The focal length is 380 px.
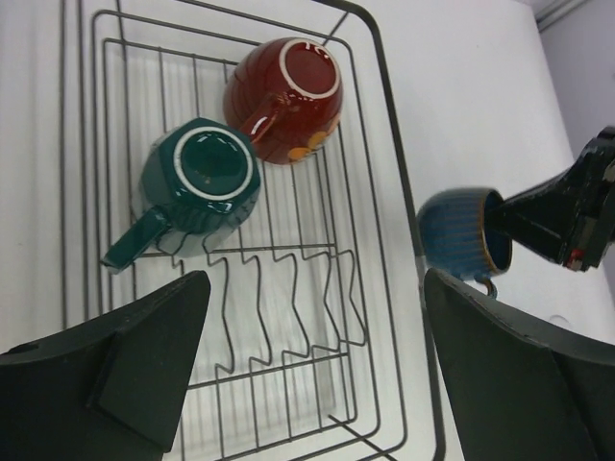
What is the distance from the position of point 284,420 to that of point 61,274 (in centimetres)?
22.9

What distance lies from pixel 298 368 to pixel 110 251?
203mm

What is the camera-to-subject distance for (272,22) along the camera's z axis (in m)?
0.38

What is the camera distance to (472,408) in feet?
0.34

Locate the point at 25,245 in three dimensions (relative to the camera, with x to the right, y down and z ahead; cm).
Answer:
(-22.0, 1.1, 28.4)

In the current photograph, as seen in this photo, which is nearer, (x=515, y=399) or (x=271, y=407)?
(x=515, y=399)

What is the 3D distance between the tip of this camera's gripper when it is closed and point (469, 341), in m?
0.06

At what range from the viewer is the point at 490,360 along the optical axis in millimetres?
92

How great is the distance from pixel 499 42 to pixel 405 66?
254 millimetres

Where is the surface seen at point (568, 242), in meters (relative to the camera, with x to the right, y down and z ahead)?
(0.196, 0.009, 0.284)

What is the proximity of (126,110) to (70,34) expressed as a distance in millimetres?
80

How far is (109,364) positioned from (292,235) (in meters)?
0.31

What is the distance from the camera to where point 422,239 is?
33.1 cm

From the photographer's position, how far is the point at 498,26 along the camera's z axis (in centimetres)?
66.0

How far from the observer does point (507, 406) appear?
0.275 feet

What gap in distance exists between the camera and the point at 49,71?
31.6 cm

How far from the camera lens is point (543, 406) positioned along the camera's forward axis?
70 millimetres

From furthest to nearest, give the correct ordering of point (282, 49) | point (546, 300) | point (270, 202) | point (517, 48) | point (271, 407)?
1. point (517, 48)
2. point (546, 300)
3. point (270, 202)
4. point (271, 407)
5. point (282, 49)

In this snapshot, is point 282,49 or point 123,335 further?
point 282,49

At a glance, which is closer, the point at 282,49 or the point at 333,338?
the point at 282,49

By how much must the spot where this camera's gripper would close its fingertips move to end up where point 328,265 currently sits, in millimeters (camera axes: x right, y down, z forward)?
(16, 18, 255)

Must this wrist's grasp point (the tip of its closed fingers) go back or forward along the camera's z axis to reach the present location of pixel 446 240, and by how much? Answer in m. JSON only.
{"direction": "forward", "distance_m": 0.166}

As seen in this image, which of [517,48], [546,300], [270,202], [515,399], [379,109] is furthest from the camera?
[517,48]

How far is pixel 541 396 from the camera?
0.233 ft

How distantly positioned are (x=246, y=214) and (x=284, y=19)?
30.6cm

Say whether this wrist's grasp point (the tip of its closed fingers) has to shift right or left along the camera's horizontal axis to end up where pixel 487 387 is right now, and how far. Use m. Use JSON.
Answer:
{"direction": "right", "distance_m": 0.043}

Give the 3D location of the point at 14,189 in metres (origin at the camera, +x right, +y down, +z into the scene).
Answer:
(-0.231, -0.032, 0.288)
